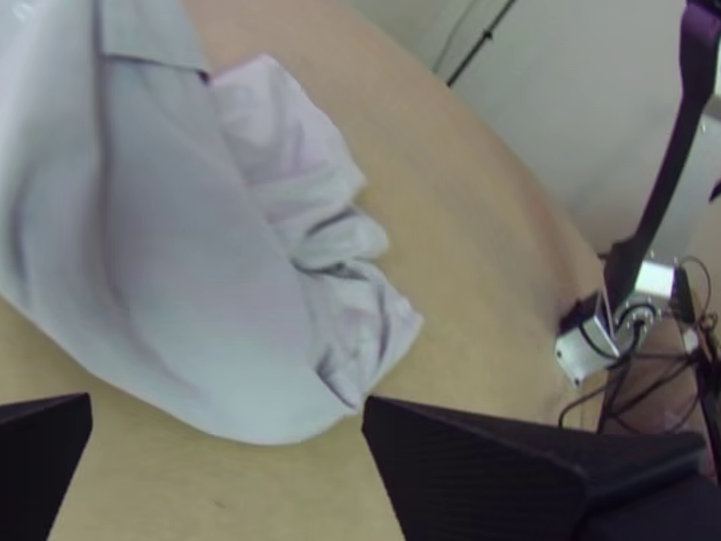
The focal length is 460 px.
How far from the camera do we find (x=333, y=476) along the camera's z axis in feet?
0.84

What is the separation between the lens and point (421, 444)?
0.09 m

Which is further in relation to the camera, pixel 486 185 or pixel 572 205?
pixel 572 205

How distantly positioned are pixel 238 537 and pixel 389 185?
0.34 meters

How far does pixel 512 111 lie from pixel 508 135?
105mm

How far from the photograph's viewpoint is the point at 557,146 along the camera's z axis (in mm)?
1726

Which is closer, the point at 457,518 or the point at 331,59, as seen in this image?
the point at 457,518

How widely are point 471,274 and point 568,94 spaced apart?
1525mm

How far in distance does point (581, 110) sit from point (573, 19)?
353 millimetres

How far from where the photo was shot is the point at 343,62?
0.55 metres

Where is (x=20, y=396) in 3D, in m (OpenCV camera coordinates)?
(-0.163, 0.063, 0.176)

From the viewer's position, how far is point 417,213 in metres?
0.45

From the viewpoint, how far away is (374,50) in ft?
2.10

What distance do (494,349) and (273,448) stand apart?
23.9 cm

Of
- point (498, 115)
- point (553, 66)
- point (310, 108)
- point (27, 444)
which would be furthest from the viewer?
point (498, 115)

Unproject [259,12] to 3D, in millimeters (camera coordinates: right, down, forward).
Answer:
(-110, -338, 526)

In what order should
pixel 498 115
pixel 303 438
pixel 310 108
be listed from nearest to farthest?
1. pixel 303 438
2. pixel 310 108
3. pixel 498 115

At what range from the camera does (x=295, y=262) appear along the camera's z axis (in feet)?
1.04

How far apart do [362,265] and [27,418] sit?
0.29 m

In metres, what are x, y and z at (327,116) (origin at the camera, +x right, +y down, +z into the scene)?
(-0.027, -0.150, 0.436)

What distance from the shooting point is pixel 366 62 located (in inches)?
23.28

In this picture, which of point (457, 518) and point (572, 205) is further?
point (572, 205)

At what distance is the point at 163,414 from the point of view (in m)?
0.22
